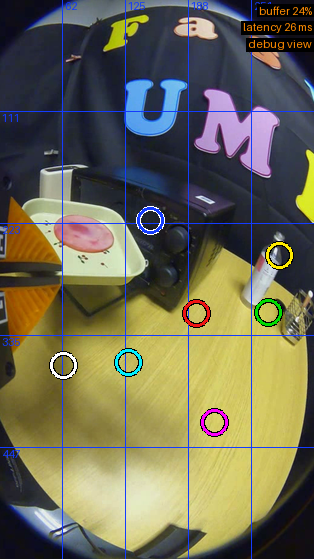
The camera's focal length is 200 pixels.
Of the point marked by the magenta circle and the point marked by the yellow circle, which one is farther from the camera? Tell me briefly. The point marked by the yellow circle is farther.
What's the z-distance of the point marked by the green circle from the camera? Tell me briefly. It's 18 inches away.
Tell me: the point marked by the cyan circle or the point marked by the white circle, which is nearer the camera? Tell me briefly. The point marked by the white circle is in front.
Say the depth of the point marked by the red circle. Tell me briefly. It's 15 inches away.
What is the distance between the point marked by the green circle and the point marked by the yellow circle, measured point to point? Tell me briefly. Approximately 7 inches.
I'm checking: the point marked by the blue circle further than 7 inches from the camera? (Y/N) Y
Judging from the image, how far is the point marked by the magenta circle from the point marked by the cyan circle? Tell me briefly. 6 inches or so.
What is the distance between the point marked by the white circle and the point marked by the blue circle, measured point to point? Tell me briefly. Around 10 inches.
